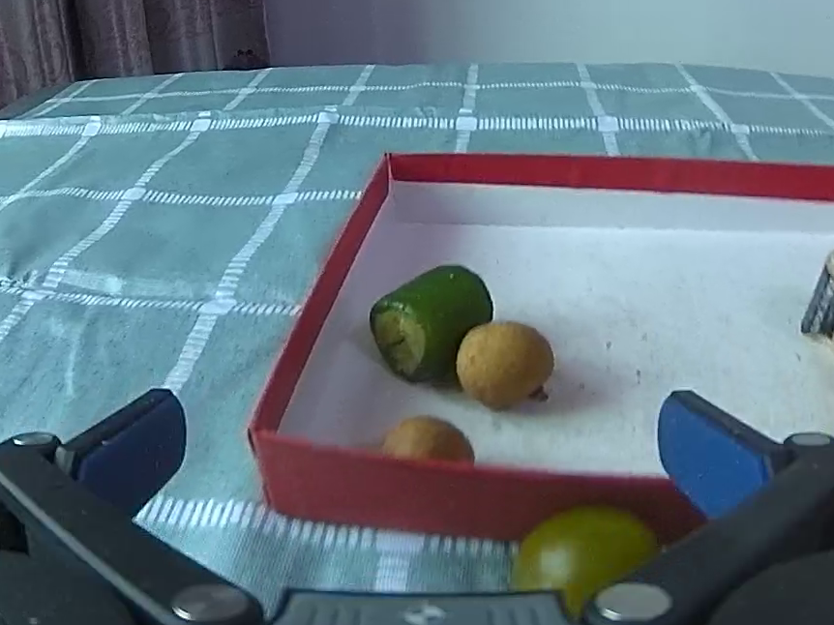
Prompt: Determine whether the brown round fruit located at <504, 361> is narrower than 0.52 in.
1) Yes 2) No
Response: 2)

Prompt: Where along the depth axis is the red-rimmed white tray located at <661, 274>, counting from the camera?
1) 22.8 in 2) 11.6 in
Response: 2)

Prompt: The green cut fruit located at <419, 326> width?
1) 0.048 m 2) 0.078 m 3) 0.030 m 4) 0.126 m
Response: 3)

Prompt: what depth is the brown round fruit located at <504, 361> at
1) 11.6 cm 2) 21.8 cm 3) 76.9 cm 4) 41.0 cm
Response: 2)

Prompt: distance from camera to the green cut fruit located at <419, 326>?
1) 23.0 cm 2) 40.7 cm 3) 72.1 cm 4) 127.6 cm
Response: 1)

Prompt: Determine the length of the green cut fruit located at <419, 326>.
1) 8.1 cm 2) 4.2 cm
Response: 2)

